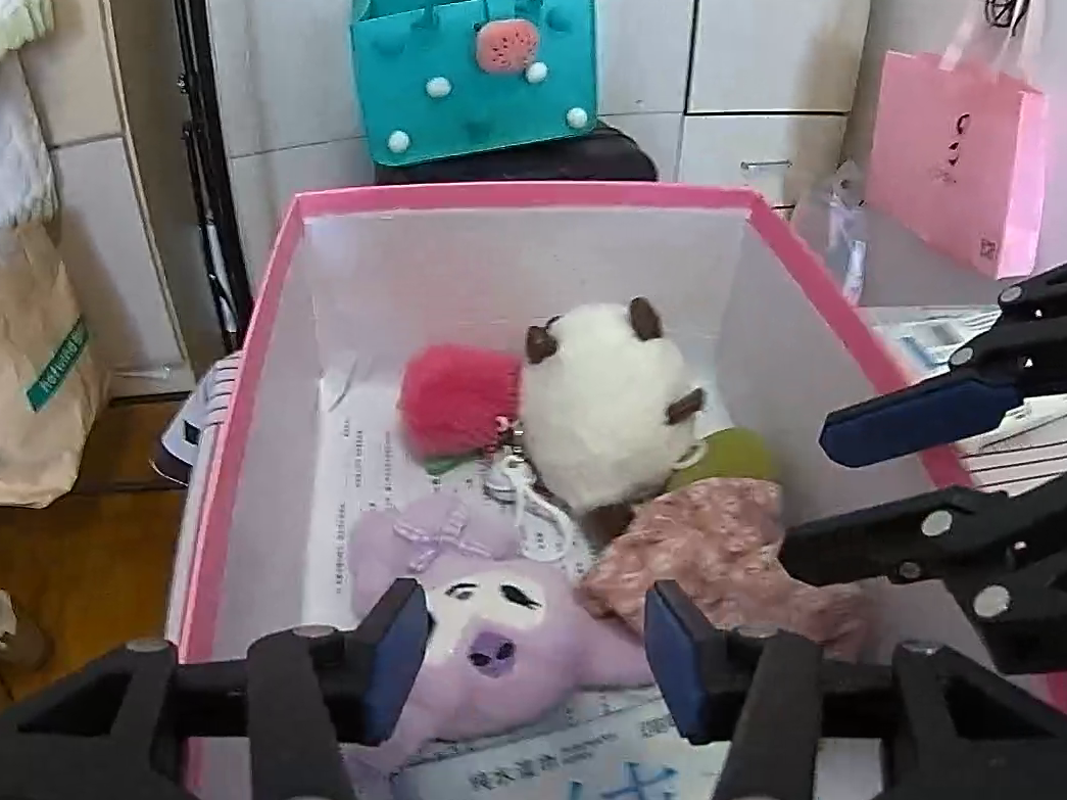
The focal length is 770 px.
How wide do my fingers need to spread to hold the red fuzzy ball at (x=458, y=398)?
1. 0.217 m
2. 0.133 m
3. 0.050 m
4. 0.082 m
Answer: 3.
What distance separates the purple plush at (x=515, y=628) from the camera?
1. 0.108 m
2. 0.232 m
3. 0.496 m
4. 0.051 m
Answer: 2.
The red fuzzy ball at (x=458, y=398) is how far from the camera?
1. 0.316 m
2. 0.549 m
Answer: 1.
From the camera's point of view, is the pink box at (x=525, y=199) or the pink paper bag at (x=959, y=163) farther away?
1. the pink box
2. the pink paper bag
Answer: 2.
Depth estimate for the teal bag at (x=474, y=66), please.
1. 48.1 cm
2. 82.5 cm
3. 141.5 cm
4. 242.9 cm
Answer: 2.
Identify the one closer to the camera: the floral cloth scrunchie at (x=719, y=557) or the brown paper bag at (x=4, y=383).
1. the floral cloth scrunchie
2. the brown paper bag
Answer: 1.
